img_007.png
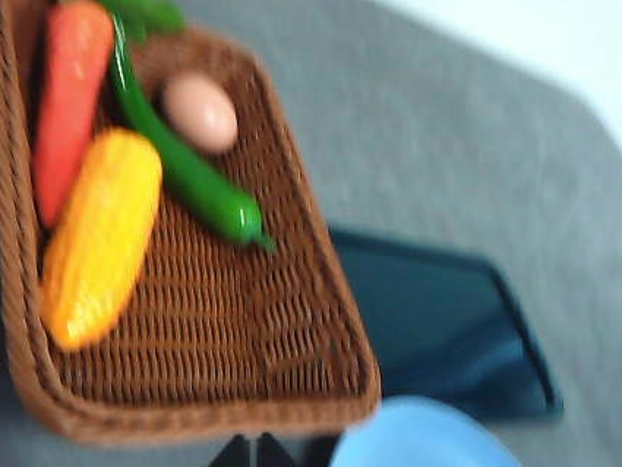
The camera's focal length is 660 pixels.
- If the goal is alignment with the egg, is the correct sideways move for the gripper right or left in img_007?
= left
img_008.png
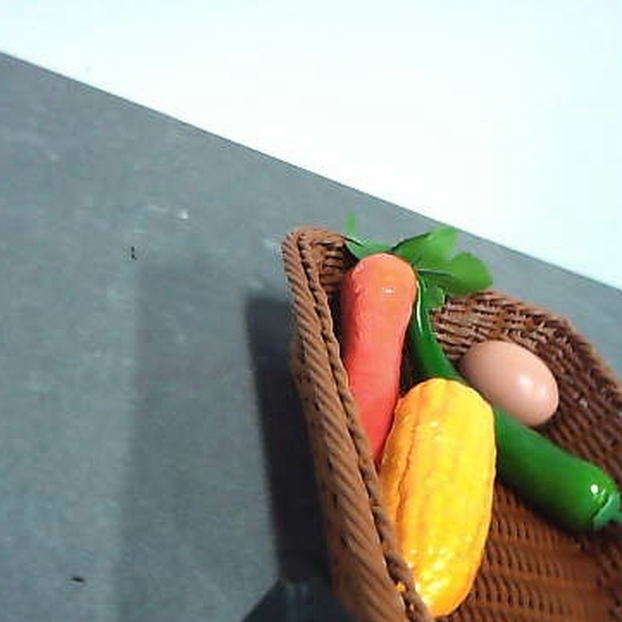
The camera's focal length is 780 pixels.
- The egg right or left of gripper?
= right
